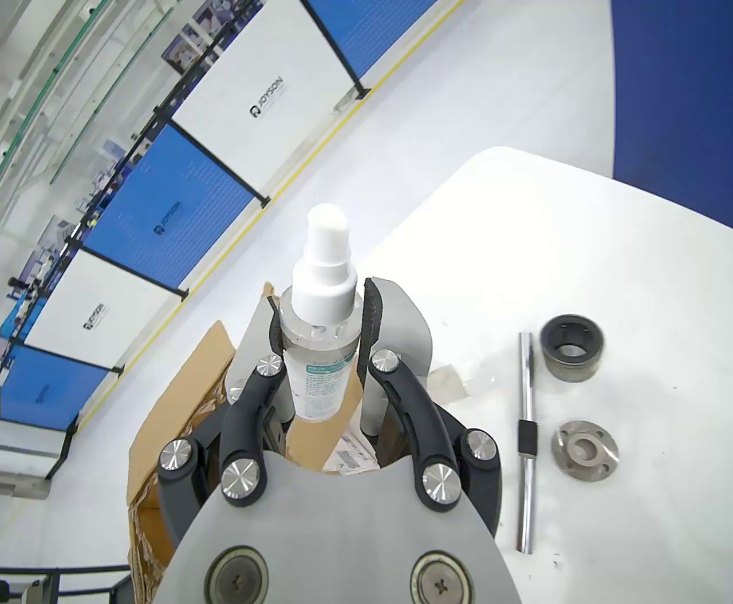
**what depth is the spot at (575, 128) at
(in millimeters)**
It's roughly 1101 millimeters from the lens.

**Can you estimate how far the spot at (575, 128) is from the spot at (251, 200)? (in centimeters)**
Around 259.2 centimeters.

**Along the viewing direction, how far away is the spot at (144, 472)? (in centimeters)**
Around 43.2 centimeters.

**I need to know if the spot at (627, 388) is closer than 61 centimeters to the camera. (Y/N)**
Y.

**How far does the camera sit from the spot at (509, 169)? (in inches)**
Around 17.8 inches.

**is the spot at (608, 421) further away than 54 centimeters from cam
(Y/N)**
N.

